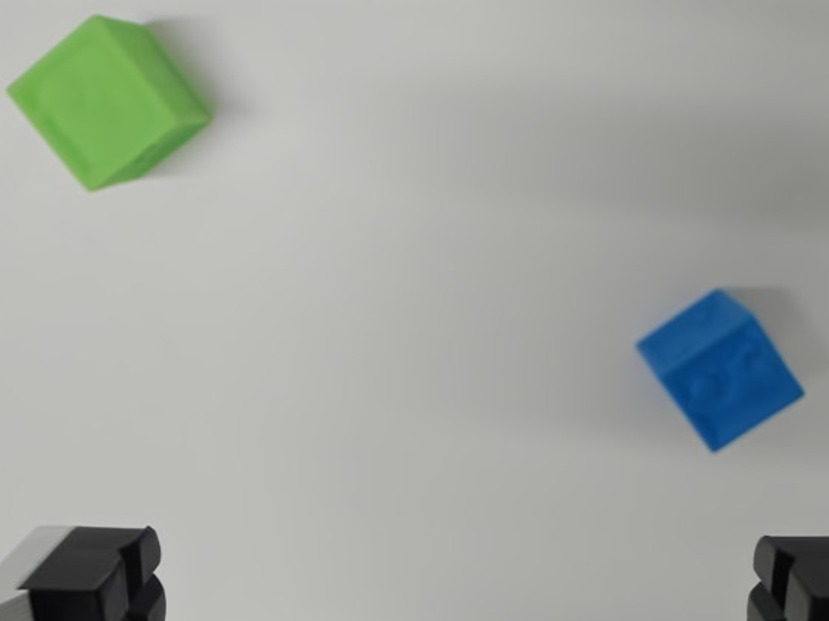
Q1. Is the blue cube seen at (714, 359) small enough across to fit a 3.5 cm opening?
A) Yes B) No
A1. B) No

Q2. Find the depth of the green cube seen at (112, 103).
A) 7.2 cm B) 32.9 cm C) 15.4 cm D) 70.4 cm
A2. B) 32.9 cm

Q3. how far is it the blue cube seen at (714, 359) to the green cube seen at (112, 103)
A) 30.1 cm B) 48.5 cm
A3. A) 30.1 cm

